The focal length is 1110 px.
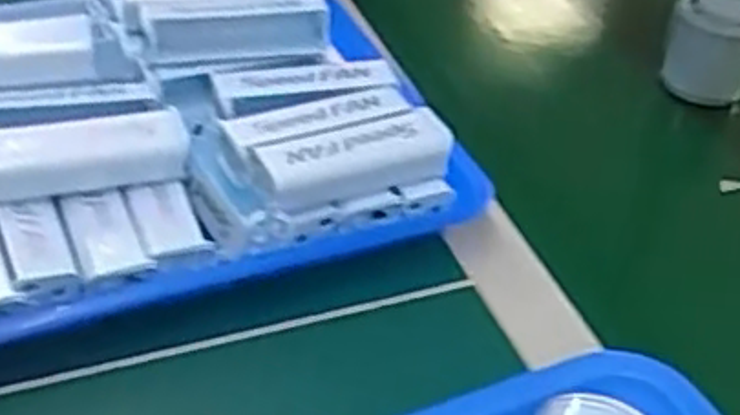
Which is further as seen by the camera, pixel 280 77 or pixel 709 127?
pixel 709 127

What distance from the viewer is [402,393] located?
1.713ft

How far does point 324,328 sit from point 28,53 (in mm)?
219

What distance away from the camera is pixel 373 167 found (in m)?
0.575

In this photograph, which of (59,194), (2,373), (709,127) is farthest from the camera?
(709,127)

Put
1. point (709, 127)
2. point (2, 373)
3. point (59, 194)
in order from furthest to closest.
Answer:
point (709, 127), point (59, 194), point (2, 373)

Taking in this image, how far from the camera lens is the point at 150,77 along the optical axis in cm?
60.3

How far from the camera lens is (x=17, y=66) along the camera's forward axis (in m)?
0.588

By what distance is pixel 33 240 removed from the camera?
0.535m

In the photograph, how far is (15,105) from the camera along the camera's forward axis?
1.886 feet

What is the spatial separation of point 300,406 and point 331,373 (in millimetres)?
24

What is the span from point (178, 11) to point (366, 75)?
11.3 cm

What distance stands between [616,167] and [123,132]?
402mm

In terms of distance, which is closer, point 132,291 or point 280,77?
point 132,291

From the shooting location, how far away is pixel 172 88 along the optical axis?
61.4 centimetres

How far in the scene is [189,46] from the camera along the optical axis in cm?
62.8

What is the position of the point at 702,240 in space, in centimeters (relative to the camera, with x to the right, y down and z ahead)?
(25.4, 2.5, 84.5)

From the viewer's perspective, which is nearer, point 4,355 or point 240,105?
point 4,355

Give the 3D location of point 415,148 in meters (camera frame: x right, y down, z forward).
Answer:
(0.024, -0.030, 0.581)

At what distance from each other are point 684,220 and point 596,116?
4.49 inches

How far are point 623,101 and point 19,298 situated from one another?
0.444 m

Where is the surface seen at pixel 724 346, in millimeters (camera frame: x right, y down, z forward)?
(287, 113, 895)

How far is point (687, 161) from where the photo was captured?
79.5 cm
